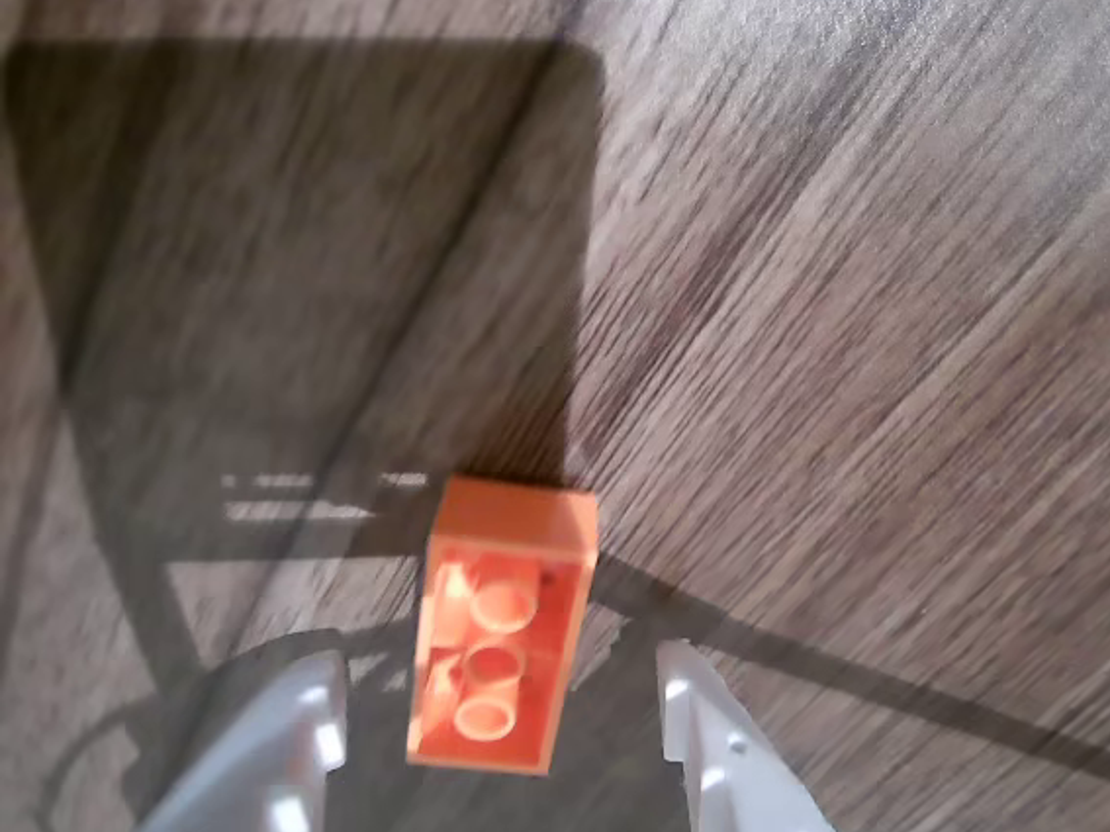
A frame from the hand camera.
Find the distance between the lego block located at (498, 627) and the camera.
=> 6.9 cm, roughly.
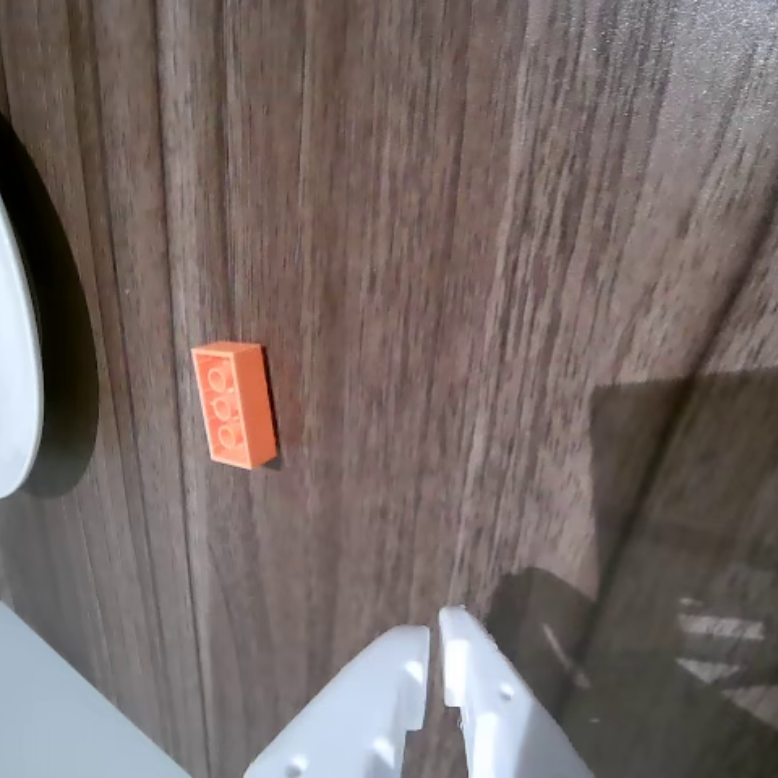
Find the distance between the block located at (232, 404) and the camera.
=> 16.0 cm, roughly.
